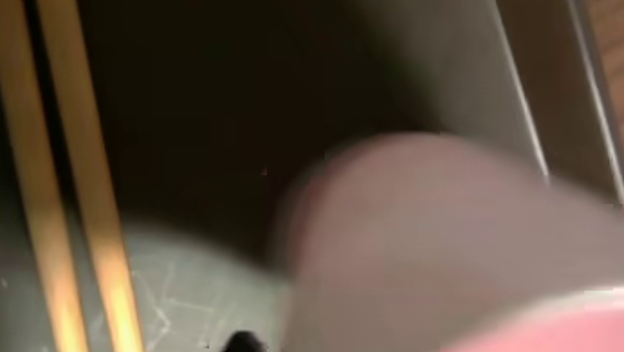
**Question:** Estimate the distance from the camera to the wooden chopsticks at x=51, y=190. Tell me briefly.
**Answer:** 11.9 centimetres from the camera.

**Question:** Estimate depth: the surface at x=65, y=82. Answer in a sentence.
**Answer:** That's 11.4 centimetres.

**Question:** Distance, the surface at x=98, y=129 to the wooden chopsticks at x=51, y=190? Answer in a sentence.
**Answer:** They're about 1.6 centimetres apart.

